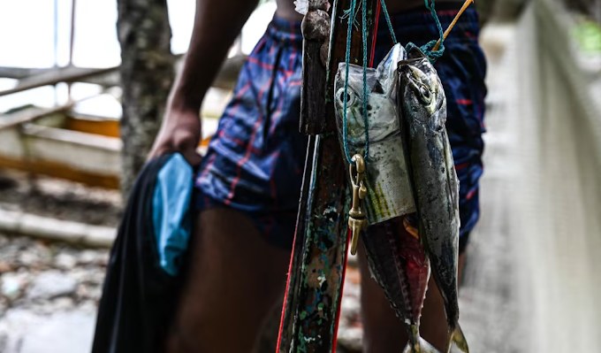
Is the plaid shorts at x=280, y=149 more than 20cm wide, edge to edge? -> Yep
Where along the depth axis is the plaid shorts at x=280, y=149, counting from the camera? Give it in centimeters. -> 127.5cm
